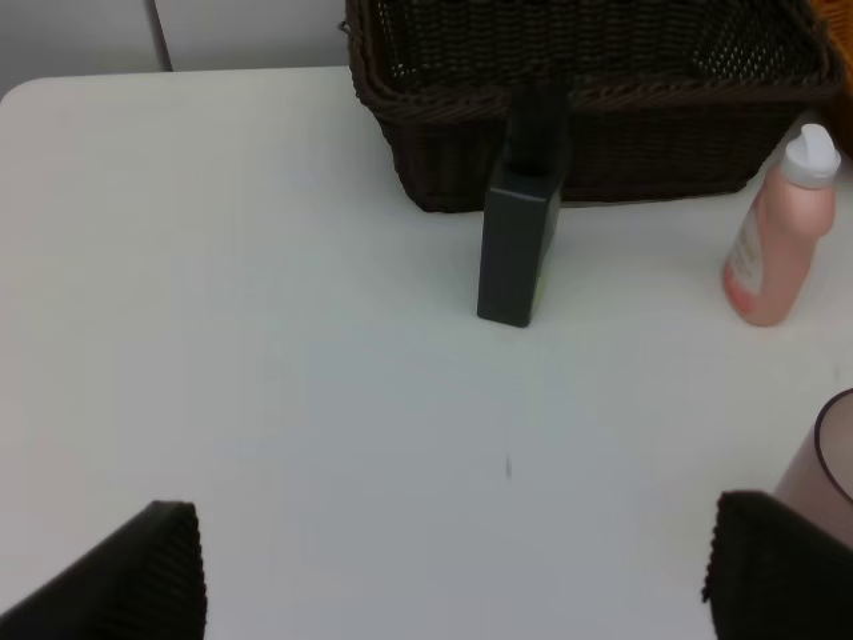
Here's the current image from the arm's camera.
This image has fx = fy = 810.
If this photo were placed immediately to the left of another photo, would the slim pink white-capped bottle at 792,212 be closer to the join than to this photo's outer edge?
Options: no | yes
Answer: yes
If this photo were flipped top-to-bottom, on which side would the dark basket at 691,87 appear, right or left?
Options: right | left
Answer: right
